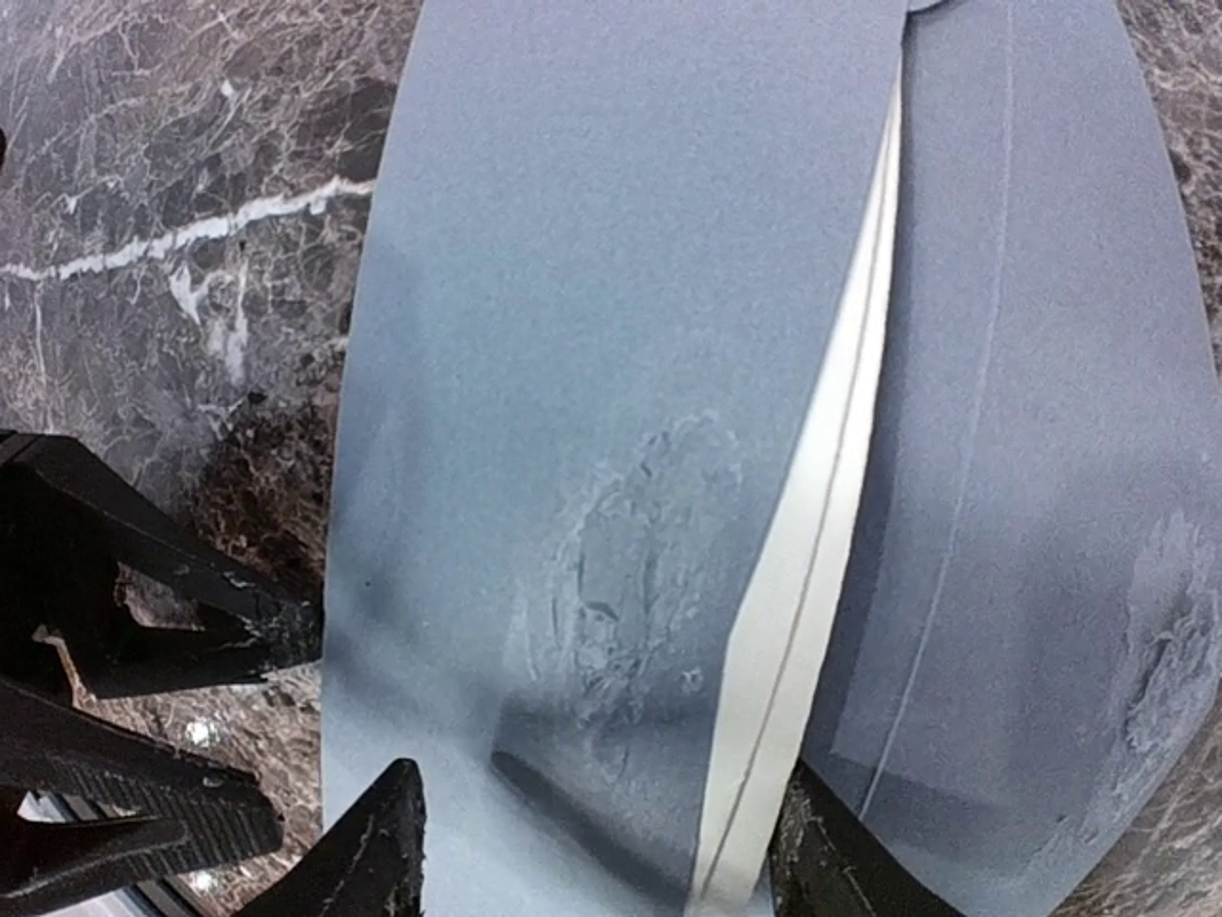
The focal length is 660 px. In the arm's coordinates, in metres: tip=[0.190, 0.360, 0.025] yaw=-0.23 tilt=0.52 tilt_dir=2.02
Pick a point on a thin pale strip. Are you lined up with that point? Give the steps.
Thin pale strip: at (783, 625)
Spot straight below the gripper: (602, 782)
Error right in the picture ≈ 0.026 m
Error up in the picture ≈ 0.030 m
Picture right, in the arm's axes = (cos(yaw), sin(yaw)) = (cos(-0.23), sin(-0.23)) = (0.974, -0.228)
Picture up, in the arm's axes = (-sin(yaw), cos(yaw)) = (0.228, 0.974)
Move = error right × picture right + error up × picture up = 0.026 × (0.974, -0.228) + 0.030 × (0.228, 0.974) = (0.032, 0.023) m
Target = tip + move = (0.190, 0.360) + (0.032, 0.023) = (0.222, 0.383) m
Distance to move = √(0.032² + 0.023²) = 0.039 m
Lined up (within 0.02 m)? 0.039 ≥ 0.02, so no
